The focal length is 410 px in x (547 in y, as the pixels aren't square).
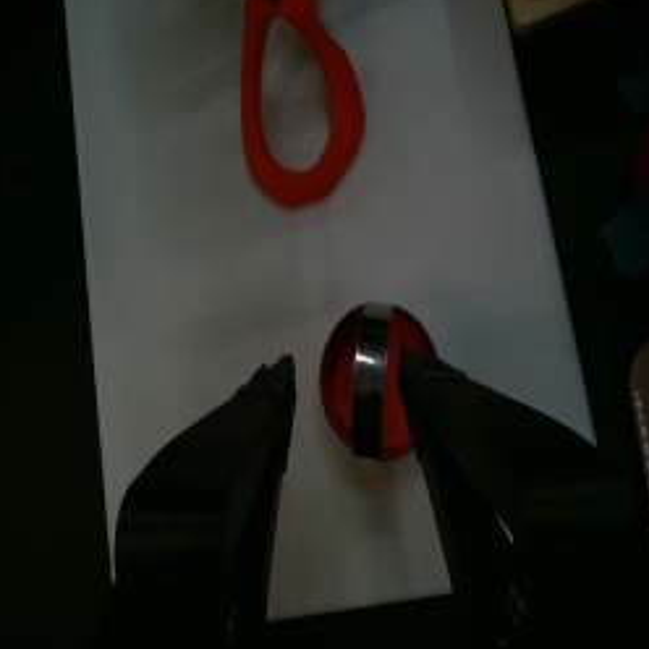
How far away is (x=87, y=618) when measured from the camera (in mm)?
244

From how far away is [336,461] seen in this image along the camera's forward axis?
224 mm

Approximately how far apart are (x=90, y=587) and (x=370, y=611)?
0.556 feet

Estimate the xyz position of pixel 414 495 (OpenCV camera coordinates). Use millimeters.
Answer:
(47, 67, 214)

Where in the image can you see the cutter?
(378, 385)

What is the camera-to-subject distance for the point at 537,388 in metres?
0.21

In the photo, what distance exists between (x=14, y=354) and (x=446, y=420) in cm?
29.6

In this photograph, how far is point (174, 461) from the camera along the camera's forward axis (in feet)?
0.27

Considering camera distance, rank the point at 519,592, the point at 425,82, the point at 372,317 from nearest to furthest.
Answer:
the point at 519,592, the point at 372,317, the point at 425,82

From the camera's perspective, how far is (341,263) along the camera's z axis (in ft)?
0.77

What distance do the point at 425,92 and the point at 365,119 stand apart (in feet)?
0.12

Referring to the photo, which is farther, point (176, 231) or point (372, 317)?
point (176, 231)

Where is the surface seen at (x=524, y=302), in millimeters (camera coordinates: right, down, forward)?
(104, -9, 212)

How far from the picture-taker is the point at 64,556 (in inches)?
9.89

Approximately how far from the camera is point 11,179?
29.0 centimetres

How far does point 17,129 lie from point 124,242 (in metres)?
0.12

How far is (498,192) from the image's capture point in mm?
220

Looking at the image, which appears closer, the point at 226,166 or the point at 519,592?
the point at 519,592
